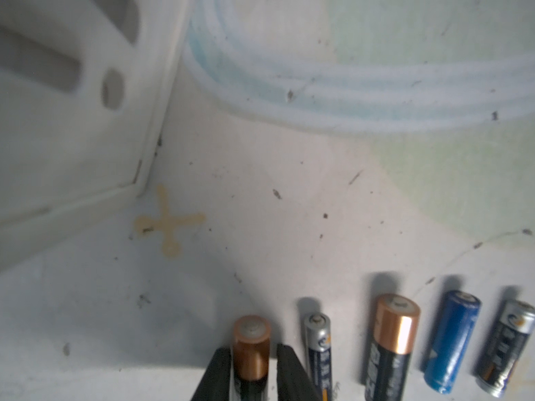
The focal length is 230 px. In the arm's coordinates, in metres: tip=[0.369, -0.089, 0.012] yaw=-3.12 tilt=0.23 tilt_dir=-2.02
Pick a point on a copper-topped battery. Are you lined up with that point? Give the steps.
Copper-topped battery: at (250, 341)
Going straight down, the gripper lands at: (255, 344)
Gap right in the picture ≈ -0.003 m
Gap up in the picture ≈ 0.012 m
Picture right, in the arm's axes = (cos(yaw), sin(yaw)) = (cos(-3.12), sin(-3.12)) = (-1.000, -0.022)
Picture up, in the arm's axes = (-sin(yaw), cos(yaw)) = (0.022, -1.000)
Move = gap right · picture right + gap up · picture up = -0.003 · (-1.000, -0.022) + 0.012 · (0.022, -1.000) = (0.003, -0.012) m
New position = tip + move = (0.369, -0.089) + (0.003, -0.012) = (0.372, -0.101) m
Length of the move = √(0.003² + (-0.012)²) = 0.012 m
Lined up (within 0.02 m)? 0.012 < 0.02, so yes
